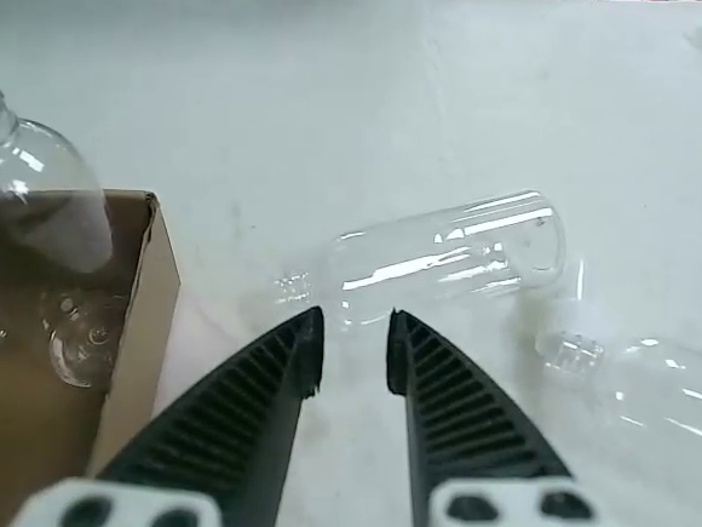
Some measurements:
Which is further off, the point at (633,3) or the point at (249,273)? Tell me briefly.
The point at (633,3) sits farther back.
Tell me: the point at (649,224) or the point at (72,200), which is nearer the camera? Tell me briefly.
The point at (72,200) is nearer the lens.
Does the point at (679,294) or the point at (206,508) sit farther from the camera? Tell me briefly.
Probably the point at (679,294).
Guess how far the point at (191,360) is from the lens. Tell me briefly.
It's about 20.8 cm away.
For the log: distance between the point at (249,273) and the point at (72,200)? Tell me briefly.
~9.4 cm
